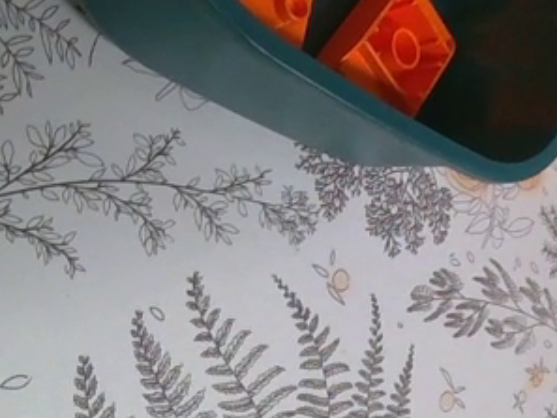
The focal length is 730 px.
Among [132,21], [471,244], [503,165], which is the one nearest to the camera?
[132,21]

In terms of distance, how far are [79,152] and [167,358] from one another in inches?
2.34

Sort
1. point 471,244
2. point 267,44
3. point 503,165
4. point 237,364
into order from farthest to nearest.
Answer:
1. point 471,244
2. point 237,364
3. point 503,165
4. point 267,44

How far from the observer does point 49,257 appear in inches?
7.33

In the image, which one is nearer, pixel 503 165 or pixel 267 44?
pixel 267 44

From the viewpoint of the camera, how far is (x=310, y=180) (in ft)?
0.78

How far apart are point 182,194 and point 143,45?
0.146 feet

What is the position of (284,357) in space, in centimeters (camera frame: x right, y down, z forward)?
(0.2, 4.6, 22.8)

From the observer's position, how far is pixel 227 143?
0.22 m

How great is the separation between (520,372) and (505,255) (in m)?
0.05

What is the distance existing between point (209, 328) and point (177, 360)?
0.01 m

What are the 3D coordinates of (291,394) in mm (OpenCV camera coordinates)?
(4, 58, 229)

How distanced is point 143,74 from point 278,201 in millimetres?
56

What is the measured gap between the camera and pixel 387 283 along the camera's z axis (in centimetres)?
25.8

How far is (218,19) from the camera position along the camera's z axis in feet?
0.47

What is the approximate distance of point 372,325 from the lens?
25.2cm

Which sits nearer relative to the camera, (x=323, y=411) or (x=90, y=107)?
(x=90, y=107)

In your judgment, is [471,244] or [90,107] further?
[471,244]

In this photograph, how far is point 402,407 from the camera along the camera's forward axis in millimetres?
260

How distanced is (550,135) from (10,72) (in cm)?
15.0

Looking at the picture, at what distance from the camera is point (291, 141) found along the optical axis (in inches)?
9.27

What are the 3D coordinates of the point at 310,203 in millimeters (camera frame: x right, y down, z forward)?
(11, -2, 238)

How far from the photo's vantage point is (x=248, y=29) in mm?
144
